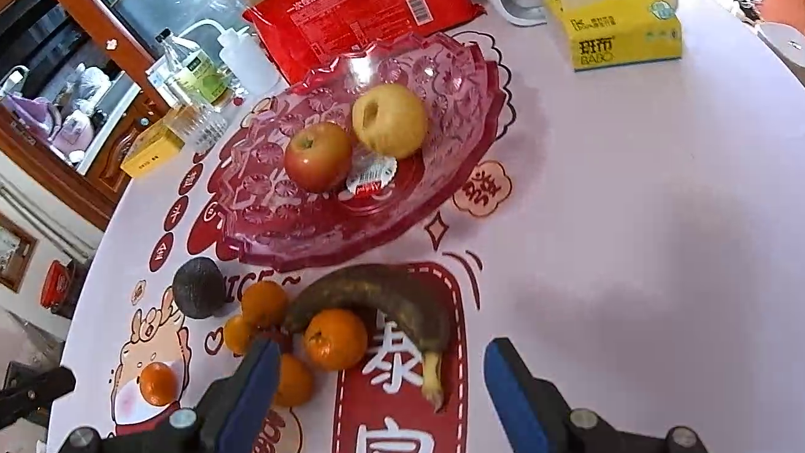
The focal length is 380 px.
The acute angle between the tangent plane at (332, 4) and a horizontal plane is 84°.
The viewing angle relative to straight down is 40°.
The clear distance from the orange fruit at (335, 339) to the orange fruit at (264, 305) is 1.9 inches.
